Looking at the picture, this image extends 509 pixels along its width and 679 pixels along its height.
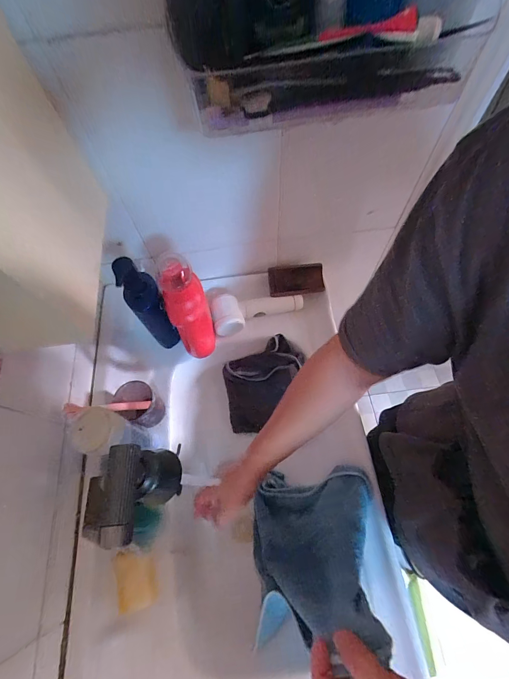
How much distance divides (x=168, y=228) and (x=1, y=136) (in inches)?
10.13

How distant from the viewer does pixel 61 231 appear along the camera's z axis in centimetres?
38.5

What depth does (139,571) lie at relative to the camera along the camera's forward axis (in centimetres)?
47.9

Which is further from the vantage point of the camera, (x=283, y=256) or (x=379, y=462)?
(x=283, y=256)

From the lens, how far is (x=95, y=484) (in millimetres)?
400

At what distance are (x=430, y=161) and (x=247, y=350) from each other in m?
0.467

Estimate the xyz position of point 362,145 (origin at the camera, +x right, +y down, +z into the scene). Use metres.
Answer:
(0.150, -0.269, 0.430)

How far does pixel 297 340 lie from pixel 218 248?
0.262 meters

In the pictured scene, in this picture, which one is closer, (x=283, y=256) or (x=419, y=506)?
(x=419, y=506)

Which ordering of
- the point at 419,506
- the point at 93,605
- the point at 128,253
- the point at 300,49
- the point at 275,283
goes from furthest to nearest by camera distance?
the point at 275,283
the point at 128,253
the point at 93,605
the point at 419,506
the point at 300,49

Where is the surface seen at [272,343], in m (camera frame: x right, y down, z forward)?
(0.038, 0.007, 0.644)

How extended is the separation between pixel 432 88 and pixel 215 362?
550 mm

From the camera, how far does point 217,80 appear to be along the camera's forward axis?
0.855 ft

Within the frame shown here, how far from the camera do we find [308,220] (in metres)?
0.554

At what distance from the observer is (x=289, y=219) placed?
0.546 metres

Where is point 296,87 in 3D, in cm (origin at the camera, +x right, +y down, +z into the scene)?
(3.8, -22.8, 28.0)

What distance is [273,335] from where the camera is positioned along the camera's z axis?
67.2 cm

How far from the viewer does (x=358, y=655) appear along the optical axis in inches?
10.48

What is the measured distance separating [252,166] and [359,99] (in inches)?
8.25

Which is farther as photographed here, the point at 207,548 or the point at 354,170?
the point at 207,548

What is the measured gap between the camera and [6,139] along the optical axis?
1.075ft

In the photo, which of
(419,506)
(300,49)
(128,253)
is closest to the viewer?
(300,49)

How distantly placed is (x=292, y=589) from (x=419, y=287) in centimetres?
45.4
